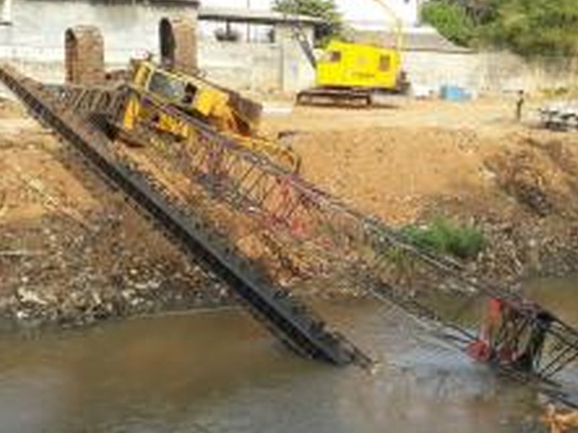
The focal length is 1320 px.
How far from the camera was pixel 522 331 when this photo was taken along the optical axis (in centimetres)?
2157

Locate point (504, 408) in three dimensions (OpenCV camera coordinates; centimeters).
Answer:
(351, 314, 2160)

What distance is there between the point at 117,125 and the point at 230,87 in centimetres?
1742

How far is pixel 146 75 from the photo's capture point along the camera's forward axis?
28.9 m

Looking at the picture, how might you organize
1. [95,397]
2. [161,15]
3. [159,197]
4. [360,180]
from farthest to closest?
1. [161,15]
2. [360,180]
3. [159,197]
4. [95,397]

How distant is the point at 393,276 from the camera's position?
95.4ft

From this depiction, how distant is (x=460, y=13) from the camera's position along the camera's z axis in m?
66.9

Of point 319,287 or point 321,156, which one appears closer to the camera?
point 319,287

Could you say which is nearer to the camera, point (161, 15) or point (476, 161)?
point (476, 161)

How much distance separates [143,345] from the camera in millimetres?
24356

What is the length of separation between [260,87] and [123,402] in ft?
90.9

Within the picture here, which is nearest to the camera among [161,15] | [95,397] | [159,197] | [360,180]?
[95,397]

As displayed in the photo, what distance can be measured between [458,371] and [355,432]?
12.8 ft

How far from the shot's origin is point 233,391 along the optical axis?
22.1m

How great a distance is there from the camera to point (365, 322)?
26.7 meters

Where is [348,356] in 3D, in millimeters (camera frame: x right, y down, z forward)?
(1061, 2505, 23570)

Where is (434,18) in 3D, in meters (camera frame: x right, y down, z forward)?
(7.08, -9.69, 64.74)

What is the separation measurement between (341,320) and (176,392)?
18.6ft

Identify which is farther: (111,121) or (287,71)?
(287,71)

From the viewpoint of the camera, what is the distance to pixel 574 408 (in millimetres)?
20273

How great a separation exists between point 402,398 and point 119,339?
5670 mm

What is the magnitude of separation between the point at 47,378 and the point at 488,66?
36.9 metres

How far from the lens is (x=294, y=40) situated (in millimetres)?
49278
